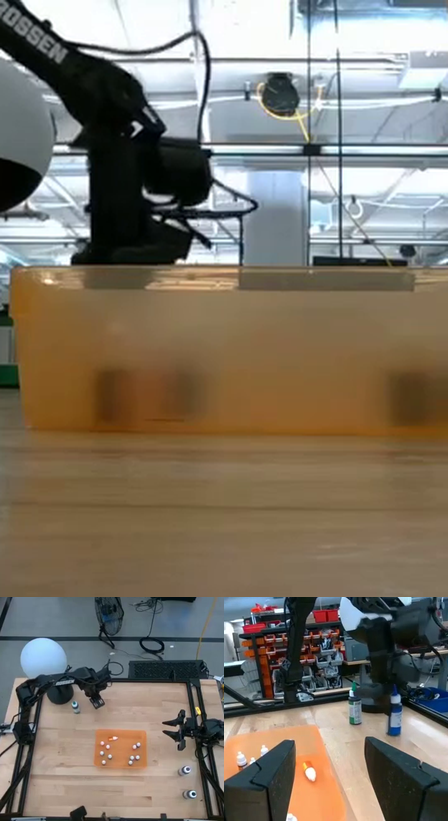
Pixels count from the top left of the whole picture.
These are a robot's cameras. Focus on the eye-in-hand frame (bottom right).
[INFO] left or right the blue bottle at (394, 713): right
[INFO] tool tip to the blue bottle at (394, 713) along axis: 13.4in
